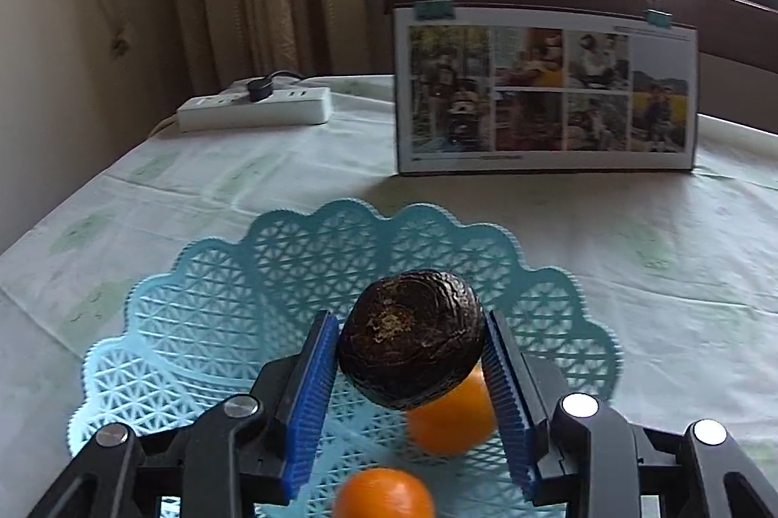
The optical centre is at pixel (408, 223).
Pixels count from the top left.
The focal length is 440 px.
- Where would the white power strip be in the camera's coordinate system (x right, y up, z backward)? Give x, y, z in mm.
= (-131, 119, -468)
